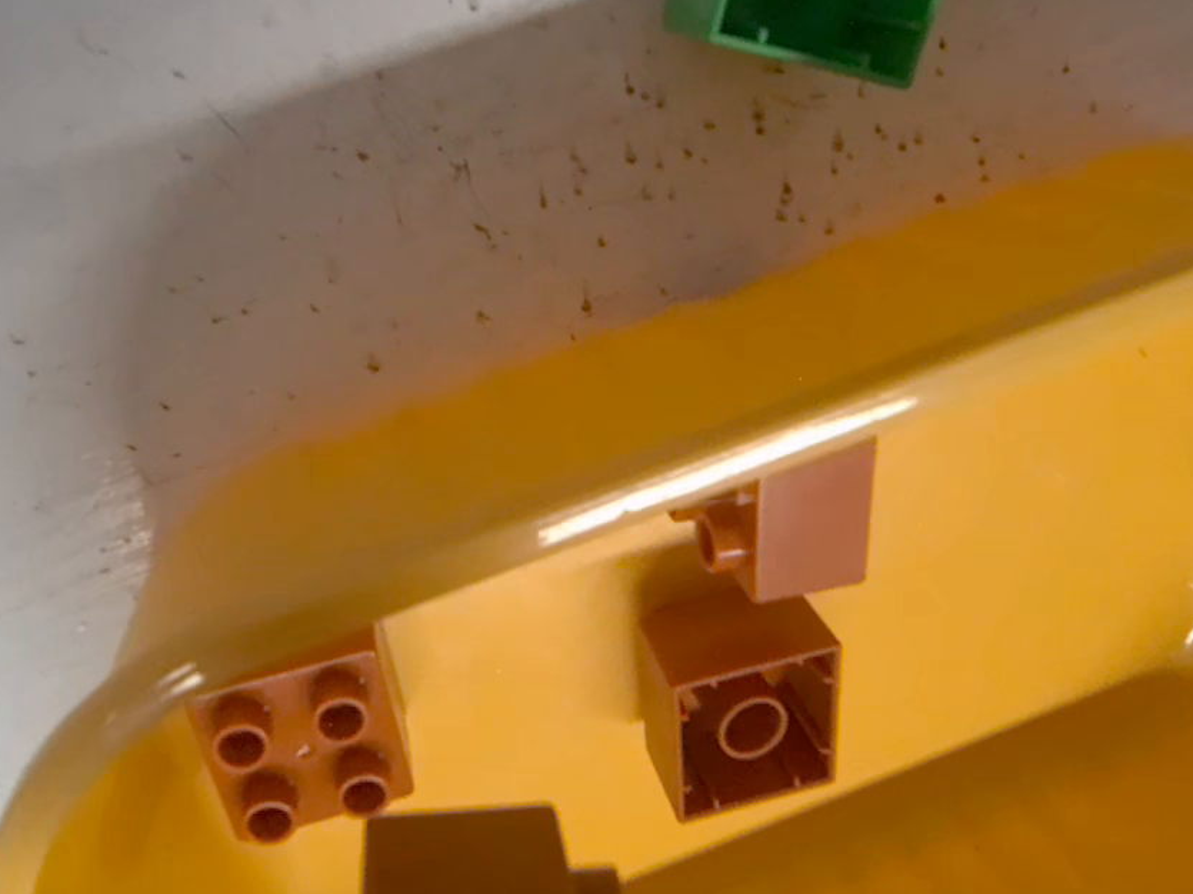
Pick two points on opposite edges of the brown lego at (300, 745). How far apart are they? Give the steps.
True size ≈ 3.2 cm
Opposite edges: (210, 777), (400, 711)
Apparent size = √((400 − 210)² + (777 − 711)²) = 201 px
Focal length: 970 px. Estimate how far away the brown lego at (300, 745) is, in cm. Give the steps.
Depth = focal length × true size / apparent size = 970 × 3.2 / 201 = 15.4 cm
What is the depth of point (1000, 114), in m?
0.17
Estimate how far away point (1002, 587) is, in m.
0.21
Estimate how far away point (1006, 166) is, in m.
0.17
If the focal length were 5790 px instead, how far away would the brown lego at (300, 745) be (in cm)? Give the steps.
Depth = focal length × true size / apparent size = 5790 × 3.2 / 201 = 92.2 cm
